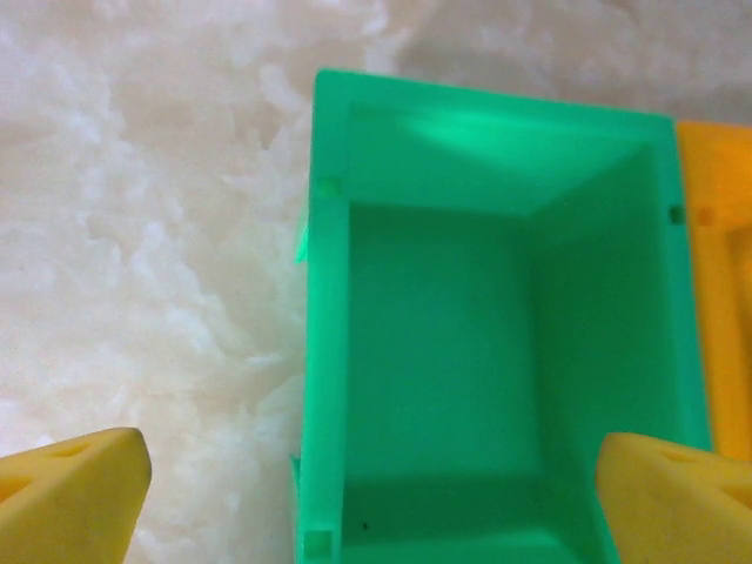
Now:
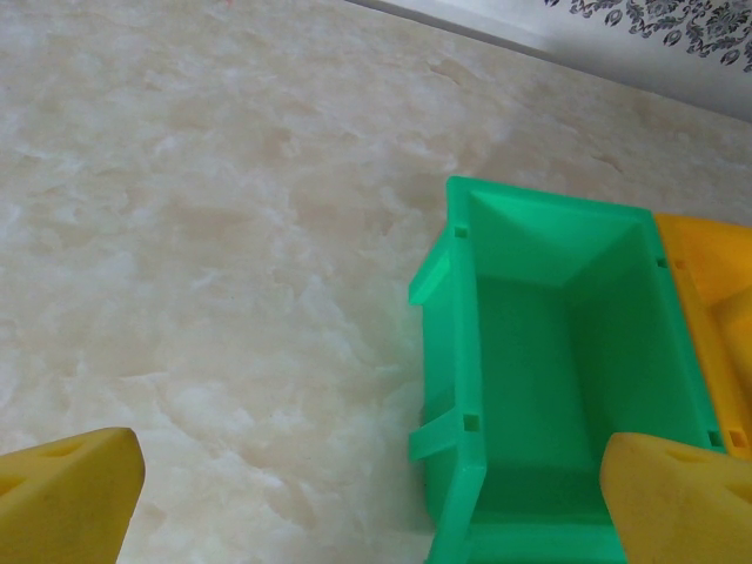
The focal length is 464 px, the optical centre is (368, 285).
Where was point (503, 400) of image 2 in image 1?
[428, 390]
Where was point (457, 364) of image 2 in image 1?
[303, 443]
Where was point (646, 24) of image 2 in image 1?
out of view
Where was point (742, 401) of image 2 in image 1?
[745, 363]
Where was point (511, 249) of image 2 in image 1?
[445, 180]
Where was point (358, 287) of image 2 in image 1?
[222, 236]
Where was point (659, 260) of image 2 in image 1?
[674, 209]
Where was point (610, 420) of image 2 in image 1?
[568, 423]
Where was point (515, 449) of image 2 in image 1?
[438, 457]
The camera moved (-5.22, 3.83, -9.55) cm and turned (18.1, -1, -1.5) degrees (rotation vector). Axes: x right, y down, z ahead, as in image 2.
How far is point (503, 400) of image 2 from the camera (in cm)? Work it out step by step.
In image 1: (428, 390)
Lens distortion: small
Without the rotation = (428, 390) rotated by (-18.1, 1, 1.5) degrees = (440, 565)
Shift in y = 565 - 400 = 165 px
Pixels from centre = 565 - 285 = 280 px
Depth = (focal length * move down - pixels from centre * move ahead) / shift = (464 * 3.83 - 280 * (-9.55)) / 165 = (1777.12 - (-2674)) / 165 = 4451.12 / 165 = 27.0 cm
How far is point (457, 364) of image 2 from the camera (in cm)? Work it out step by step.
In image 1: (303, 443)
Lens distortion: small
Without the rotation = (303, 443) rotated by (-18.1, 1, 1.5) degrees = (293, 631)
Shift in y = 631 - 364 = 267 px
Pixels from centre = 631 - 285 = 346 px
Depth = (focal length * move down - pixels from centre * move ahead) / shift = (464 * 3.83 - 346 * (-9.55)) / 267 = (1777.12 - (-3304.3)) / 267 = 5081.42 / 267 = 19.0 cm
